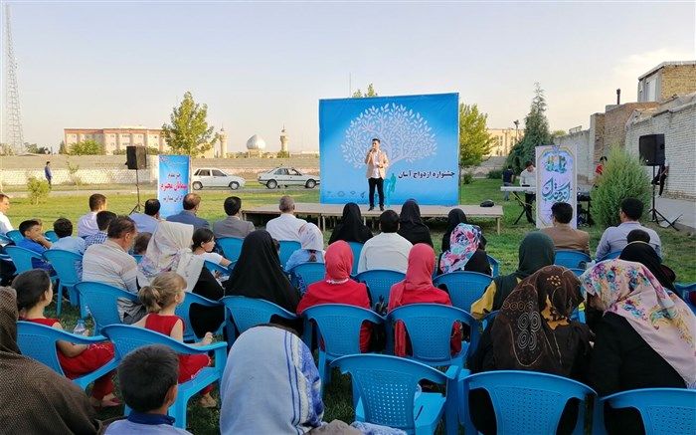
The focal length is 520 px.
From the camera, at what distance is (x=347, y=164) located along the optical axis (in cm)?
1370

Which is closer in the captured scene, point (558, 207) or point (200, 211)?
point (558, 207)

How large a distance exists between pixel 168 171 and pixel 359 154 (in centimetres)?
475

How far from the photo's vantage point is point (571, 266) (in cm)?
497

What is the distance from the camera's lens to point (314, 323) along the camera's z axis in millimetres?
3588

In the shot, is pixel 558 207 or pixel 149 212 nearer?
pixel 558 207

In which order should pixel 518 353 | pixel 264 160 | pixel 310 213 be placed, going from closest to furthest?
pixel 518 353 < pixel 310 213 < pixel 264 160

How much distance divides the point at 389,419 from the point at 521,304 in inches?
31.6

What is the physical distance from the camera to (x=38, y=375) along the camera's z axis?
79.7 inches

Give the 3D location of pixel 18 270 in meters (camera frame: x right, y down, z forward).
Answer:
(-3.49, 0.56, 5.54)

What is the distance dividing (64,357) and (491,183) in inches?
1129

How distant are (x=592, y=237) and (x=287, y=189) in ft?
65.3

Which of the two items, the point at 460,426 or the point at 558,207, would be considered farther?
the point at 558,207

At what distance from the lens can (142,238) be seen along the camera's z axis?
4625 mm

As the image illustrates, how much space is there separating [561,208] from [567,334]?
9.89 feet

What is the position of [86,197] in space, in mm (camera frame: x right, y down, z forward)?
(-11294, -857, 22547)

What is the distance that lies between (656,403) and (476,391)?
689 millimetres

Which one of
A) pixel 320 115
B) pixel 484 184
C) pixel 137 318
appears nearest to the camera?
pixel 137 318

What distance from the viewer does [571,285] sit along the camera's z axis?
7.75 ft

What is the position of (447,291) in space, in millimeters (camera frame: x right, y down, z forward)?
(796, 586, 4168)

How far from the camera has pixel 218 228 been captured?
6.20m

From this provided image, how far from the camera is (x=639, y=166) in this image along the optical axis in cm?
1012

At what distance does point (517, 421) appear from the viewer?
2154mm
